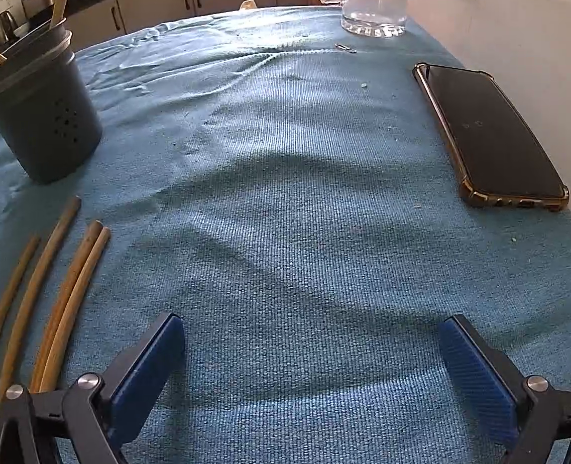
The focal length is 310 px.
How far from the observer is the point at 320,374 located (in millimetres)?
103

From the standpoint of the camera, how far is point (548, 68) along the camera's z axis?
21.5 centimetres

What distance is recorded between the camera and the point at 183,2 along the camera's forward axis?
3.379ft

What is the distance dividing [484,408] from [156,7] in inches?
61.88

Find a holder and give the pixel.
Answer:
(41, 121)

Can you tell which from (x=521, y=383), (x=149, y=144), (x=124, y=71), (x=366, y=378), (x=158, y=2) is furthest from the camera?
(x=158, y=2)

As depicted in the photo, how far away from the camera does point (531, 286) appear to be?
110 millimetres

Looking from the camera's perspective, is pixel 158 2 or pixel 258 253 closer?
pixel 258 253

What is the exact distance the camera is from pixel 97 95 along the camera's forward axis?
0.839ft

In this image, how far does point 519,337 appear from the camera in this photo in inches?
3.84

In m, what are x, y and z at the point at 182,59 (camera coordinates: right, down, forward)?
(-0.112, -0.179, 0.276)

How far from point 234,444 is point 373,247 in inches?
3.90

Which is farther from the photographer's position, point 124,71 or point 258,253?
point 124,71

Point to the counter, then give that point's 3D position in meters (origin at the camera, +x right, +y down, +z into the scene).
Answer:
(318, 232), at (0.015, 0.000, 0.139)

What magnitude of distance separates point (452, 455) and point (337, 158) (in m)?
0.154

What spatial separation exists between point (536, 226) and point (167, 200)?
0.670 feet

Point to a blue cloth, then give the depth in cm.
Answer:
(298, 433), 9.0 cm

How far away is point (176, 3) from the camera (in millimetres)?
1029

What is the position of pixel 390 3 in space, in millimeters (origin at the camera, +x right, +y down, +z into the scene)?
(113, -260, 264)

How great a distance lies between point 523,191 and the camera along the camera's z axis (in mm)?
134
